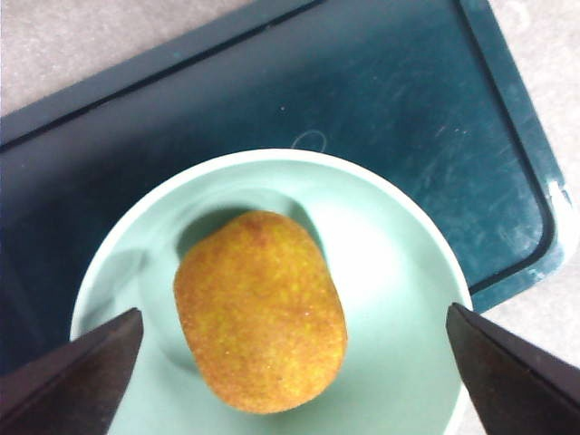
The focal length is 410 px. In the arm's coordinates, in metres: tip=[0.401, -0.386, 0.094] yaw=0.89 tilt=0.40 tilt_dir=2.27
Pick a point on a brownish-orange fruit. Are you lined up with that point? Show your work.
Brownish-orange fruit: at (260, 310)
Where the gripper would land: (295, 306)
Offset right in the picture ~ -0.013 m
Offset up in the picture ~ 0.000 m
Picture right, in the arm's axes = (cos(yaw), sin(yaw)) = (cos(0.89), sin(0.89)) = (0.629, 0.777)
Picture up, in the arm's axes = (-sin(yaw), cos(yaw)) = (-0.777, 0.629)
Move = offset right * picture right + offset up * picture up = -0.013 * (0.629, 0.777) + 0.000 * (-0.777, 0.629) = (-0.008, -0.010) m
Target = tip + move = (0.401, -0.386) + (-0.008, -0.010) = (0.393, -0.396) m
Distance to move = sqrt((-0.008)**2 + (-0.010)**2) = 0.013 m
Lined up (within 0.02 m)? 0.013 < 0.02, so yes
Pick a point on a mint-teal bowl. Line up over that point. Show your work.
Mint-teal bowl: at (390, 263)
Where the gripper would land: (295, 306)
Offset right in the picture ~ 0.040 m
Offset up in the picture ~ 0.013 m
Picture right, in the arm's axes = (cos(yaw), sin(yaw)) = (cos(0.89), sin(0.89)) = (0.629, 0.777)
Picture up, in the arm's axes = (-sin(yaw), cos(yaw)) = (-0.777, 0.629)
Move = offset right * picture right + offset up * picture up = 0.040 * (0.629, 0.777) + 0.013 * (-0.777, 0.629) = (0.015, 0.039) m
Target = tip + move = (0.401, -0.386) + (0.015, 0.039) = (0.416, -0.347) m
Distance to move = sqrt(0.015**2 + 0.039**2) = 0.042 m
Lined up before moving (within 0.02 m)? 0.042 >= 0.02, so no
